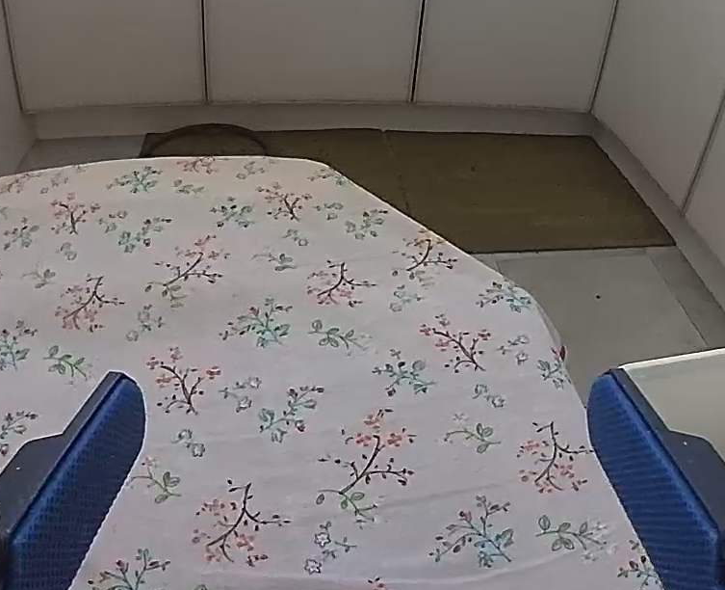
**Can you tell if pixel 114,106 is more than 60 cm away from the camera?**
yep

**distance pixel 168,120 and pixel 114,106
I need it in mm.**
116 mm

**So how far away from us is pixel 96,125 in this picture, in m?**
1.096 m

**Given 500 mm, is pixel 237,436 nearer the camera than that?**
yep

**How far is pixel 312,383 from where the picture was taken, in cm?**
40.3 cm

